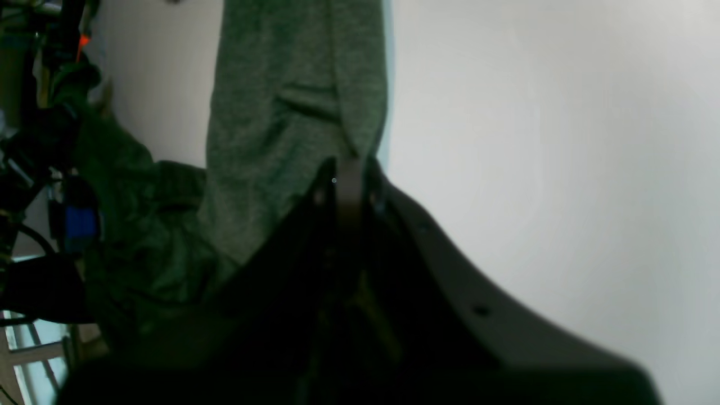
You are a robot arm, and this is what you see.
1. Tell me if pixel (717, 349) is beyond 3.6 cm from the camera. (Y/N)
Y
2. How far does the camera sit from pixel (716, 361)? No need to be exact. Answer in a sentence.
That's 8 cm.
